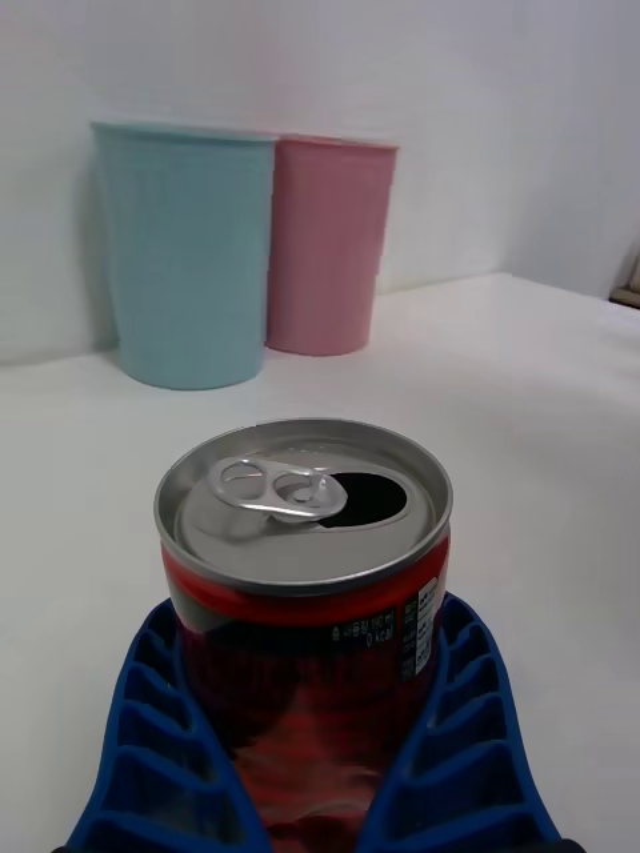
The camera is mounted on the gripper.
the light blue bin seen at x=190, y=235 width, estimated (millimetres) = 144
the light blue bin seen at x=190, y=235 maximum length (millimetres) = 225
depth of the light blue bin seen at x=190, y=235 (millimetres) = 445
